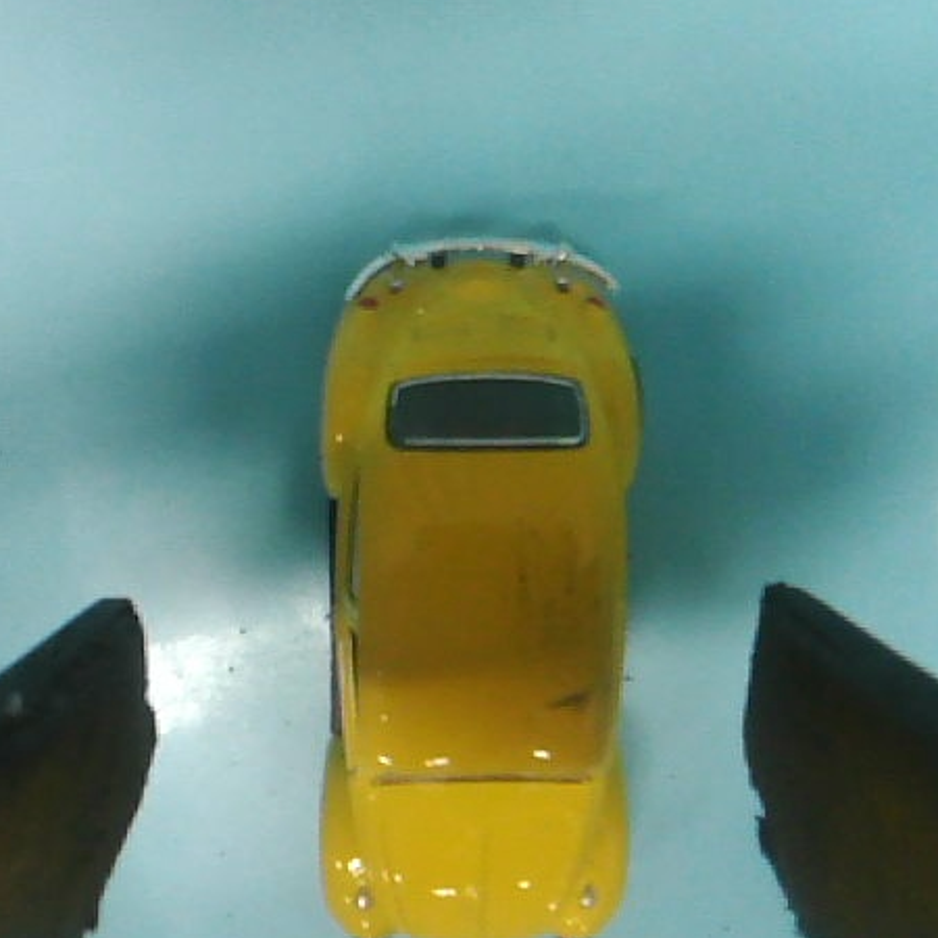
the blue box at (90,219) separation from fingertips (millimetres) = 91
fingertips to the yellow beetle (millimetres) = 12
